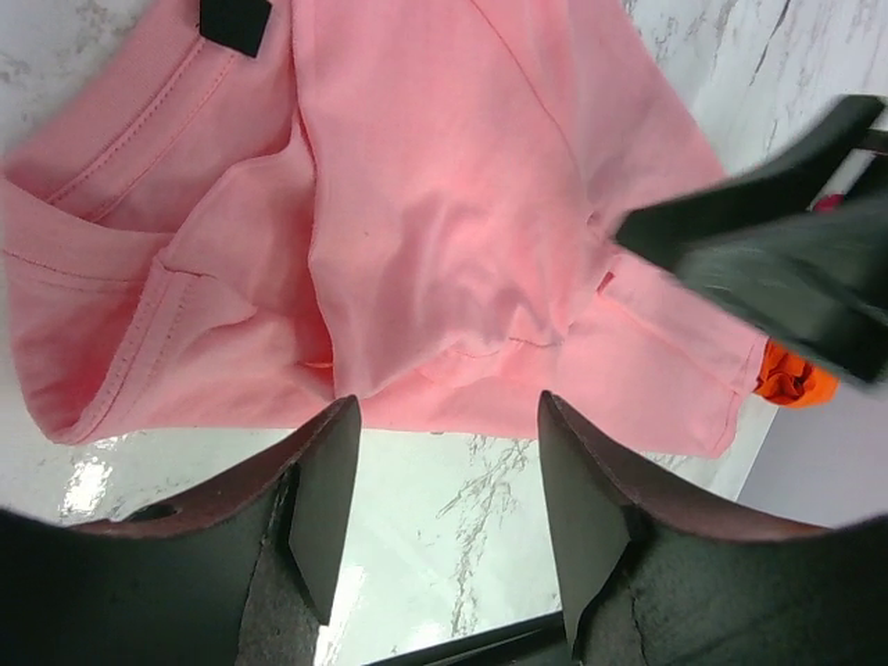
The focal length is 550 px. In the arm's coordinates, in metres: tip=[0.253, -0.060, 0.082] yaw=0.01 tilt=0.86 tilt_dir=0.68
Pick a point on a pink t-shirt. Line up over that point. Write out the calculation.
Pink t-shirt: at (375, 208)
Going straight down, the gripper lands at: (353, 352)
Gap right in the picture ≈ 0.028 m
Gap up in the picture ≈ 0.041 m
Picture right, in the arm's axes = (cos(yaw), sin(yaw)) = (cos(0.01), sin(0.01)) = (1.000, 0.010)
Picture up, in the arm's axes = (-sin(yaw), cos(yaw)) = (-0.010, 1.000)
Move = gap right * picture right + gap up * picture up = 0.028 * (1.000, 0.010) + 0.041 * (-0.010, 1.000) = (0.028, 0.041) m
Goal = tip + move = (0.253, -0.060) + (0.028, 0.041) = (0.281, -0.019) m
Length of the move = sqrt(0.028^2 + 0.041^2) = 0.050 m
Lined up before moving (within 0.02 m)? 0.050 >= 0.02, so no
